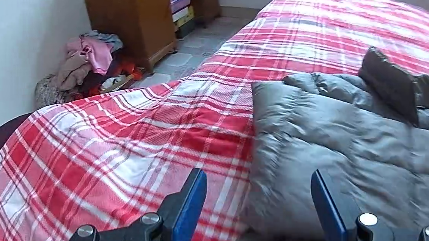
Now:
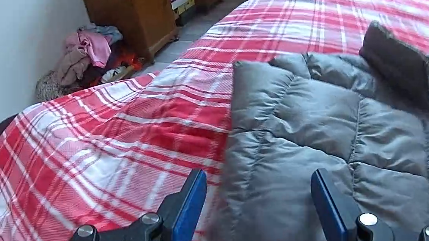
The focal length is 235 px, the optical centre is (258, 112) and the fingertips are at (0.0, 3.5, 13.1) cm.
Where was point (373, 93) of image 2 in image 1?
[369, 108]
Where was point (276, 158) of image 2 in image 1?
[293, 152]
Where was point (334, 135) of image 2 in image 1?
[335, 137]
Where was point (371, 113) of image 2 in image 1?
[365, 121]
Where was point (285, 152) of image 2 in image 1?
[299, 147]
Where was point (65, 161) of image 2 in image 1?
[95, 160]
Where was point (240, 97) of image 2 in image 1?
[261, 109]
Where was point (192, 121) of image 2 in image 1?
[219, 128]
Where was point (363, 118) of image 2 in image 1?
[358, 124]
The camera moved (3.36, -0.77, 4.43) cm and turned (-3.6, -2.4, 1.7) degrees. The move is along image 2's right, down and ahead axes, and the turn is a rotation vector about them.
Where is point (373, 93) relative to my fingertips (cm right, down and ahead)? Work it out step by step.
Same point in image 1: (369, 108)
Lens distortion: too large to triangulate
Estimated depth ≈ 22.2 cm
Right of the camera ≈ 11.8 cm
Down from the camera ≈ -2.0 cm
Offset = (right, down, depth) − fingertips = (11.8, -2.0, 22.2) − (0.0, 3.5, 13.1) = (11.8, -5.5, 9.1) cm
If I closed now, would that point be between the fingertips? no
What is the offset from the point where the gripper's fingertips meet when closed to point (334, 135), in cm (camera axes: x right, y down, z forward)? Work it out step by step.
Same point in image 1: (335, 137)
Lens distortion: too large to triangulate
Estimated depth ≈ 16.5 cm
Right of the camera ≈ 5.6 cm
Down from the camera ≈ 1.7 cm
Offset = (right, down, depth) − fingertips = (5.6, 1.7, 16.5) − (0.0, 3.5, 13.1) = (5.6, -1.8, 3.4) cm
If I closed now, would that point be between the fingertips? no
